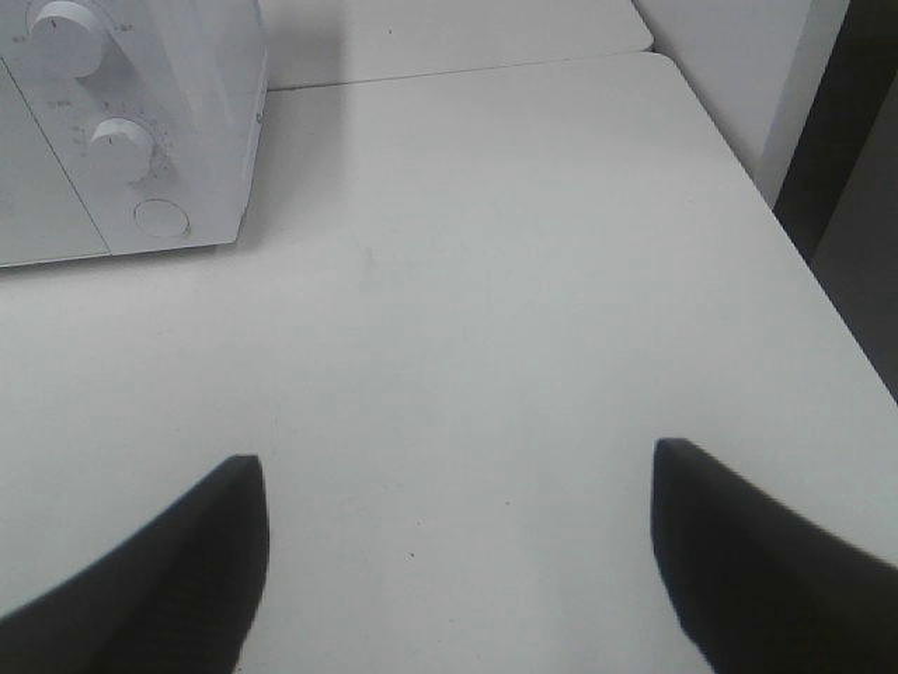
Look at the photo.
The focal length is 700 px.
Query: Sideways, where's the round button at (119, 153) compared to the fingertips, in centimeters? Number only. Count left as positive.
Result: 20.5
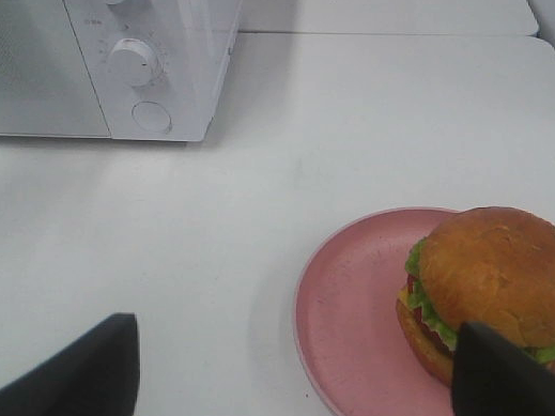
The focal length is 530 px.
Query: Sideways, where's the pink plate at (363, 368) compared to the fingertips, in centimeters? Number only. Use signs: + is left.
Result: -4.0
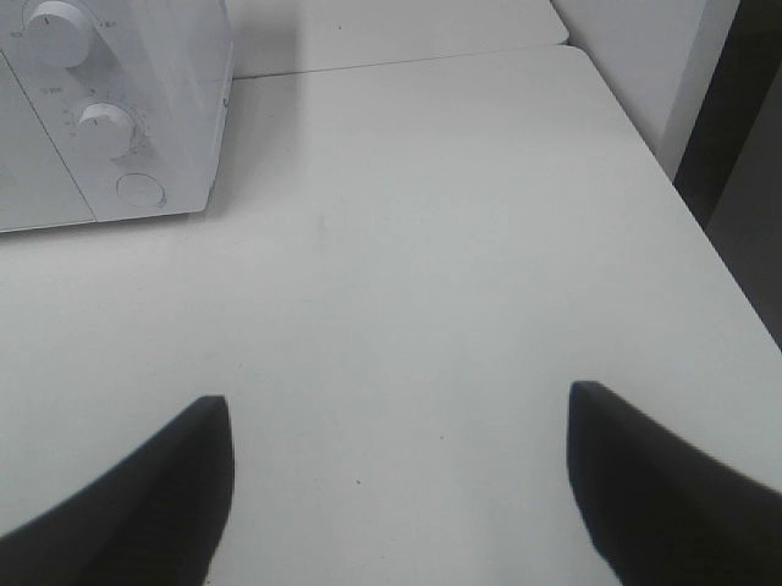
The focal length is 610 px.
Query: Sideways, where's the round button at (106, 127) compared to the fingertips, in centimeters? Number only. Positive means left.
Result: 20.2
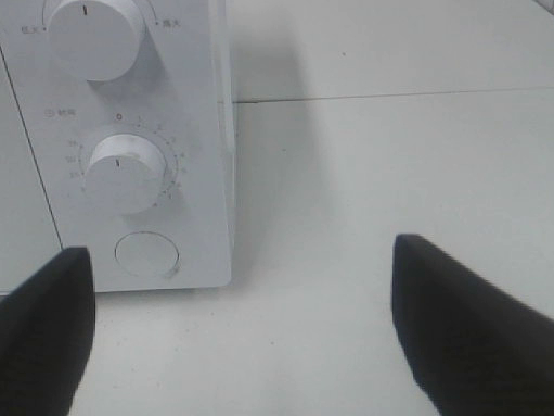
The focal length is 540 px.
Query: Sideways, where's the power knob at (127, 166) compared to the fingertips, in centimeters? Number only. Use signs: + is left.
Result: 5.2
